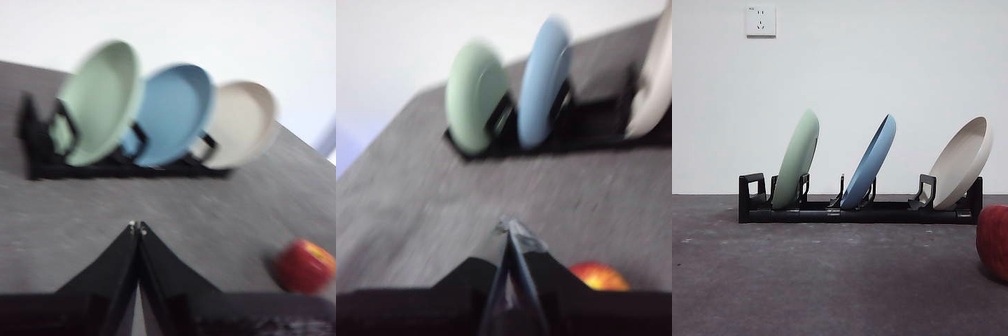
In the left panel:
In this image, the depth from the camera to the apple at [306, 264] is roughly 41.7 centimetres.
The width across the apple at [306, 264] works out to 7.5 centimetres.
